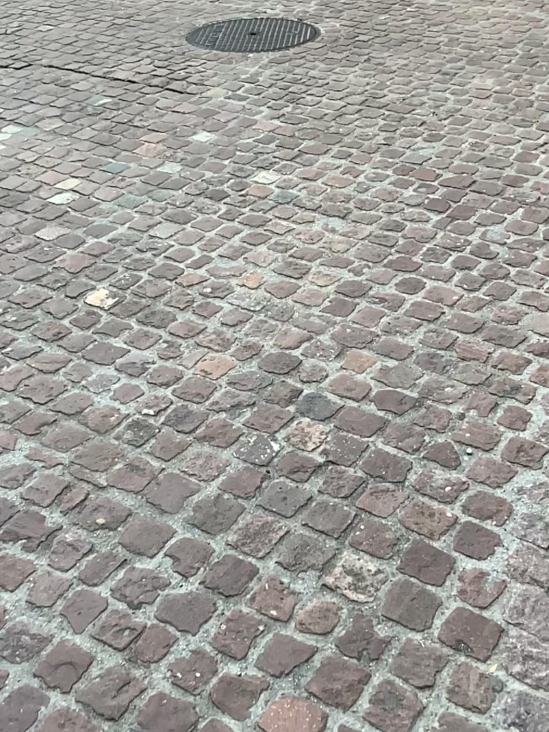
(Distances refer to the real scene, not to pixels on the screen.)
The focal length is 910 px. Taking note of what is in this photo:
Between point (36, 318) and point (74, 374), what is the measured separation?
0.33m

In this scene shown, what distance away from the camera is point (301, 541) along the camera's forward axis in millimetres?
1854

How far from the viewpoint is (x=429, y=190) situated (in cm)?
326

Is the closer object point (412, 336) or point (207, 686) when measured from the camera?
point (207, 686)

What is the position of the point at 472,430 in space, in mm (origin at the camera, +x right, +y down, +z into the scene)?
(469, 152, 2148)

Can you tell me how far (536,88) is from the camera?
416cm

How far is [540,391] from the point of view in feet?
7.46

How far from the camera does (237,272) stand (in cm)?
281

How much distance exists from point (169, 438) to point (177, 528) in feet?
1.01

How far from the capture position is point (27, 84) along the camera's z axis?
177 inches

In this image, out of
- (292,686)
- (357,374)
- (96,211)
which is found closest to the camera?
(292,686)

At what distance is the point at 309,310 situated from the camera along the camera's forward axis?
261cm

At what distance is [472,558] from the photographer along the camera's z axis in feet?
5.93

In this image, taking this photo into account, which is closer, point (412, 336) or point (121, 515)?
point (121, 515)

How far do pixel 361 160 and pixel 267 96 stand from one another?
2.96ft

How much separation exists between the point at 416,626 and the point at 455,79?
328cm

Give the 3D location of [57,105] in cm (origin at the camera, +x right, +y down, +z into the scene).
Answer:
(-99, -119, 420)

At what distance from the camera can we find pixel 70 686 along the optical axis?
1.58 m

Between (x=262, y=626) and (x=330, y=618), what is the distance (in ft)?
0.42

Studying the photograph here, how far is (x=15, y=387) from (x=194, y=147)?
5.51 ft

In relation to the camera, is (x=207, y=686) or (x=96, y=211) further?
(x=96, y=211)

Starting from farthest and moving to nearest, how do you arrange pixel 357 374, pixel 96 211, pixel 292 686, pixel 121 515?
pixel 96 211 > pixel 357 374 > pixel 121 515 > pixel 292 686

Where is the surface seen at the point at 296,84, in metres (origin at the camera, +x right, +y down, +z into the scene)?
(0.11, -1.34, 4.35)
